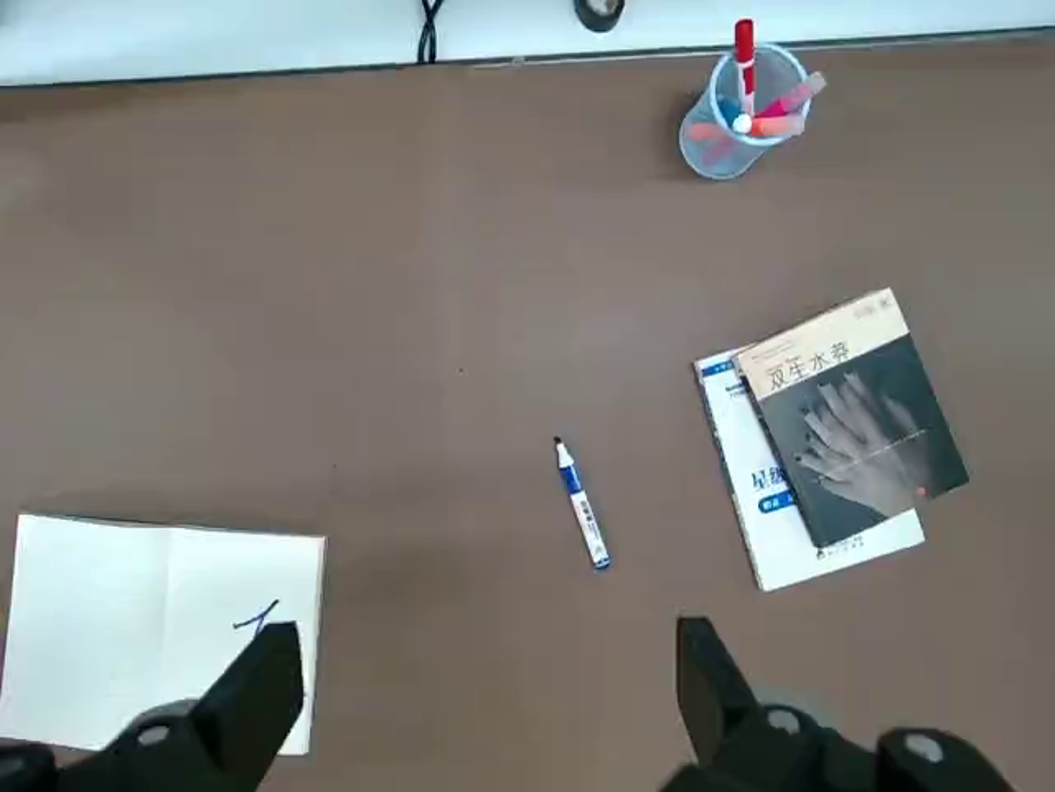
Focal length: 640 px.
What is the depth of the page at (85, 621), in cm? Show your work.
True size ≈ 20.9 cm
Opposite edges: (73, 747), (96, 524)
Size in the image = √((96 − 73)² + (747 − 524)²) = 224 px
Depth = focal length × true size ÷ size in the image = 640 × 20.9 ÷ 224 = 59.7 cm
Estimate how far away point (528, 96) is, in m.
0.636
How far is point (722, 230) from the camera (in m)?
0.644
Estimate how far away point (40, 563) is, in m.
0.600
